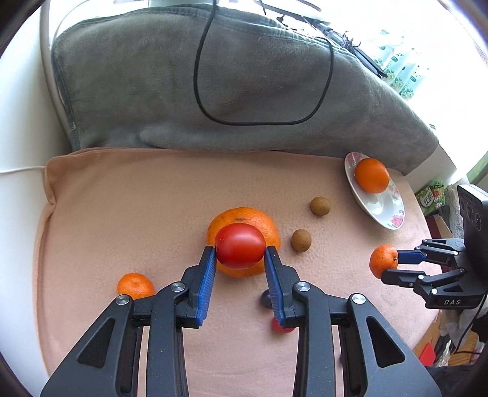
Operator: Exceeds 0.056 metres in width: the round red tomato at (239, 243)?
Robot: No.
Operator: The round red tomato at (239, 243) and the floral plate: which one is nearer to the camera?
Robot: The round red tomato.
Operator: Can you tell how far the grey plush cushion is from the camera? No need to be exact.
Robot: 0.14 metres.
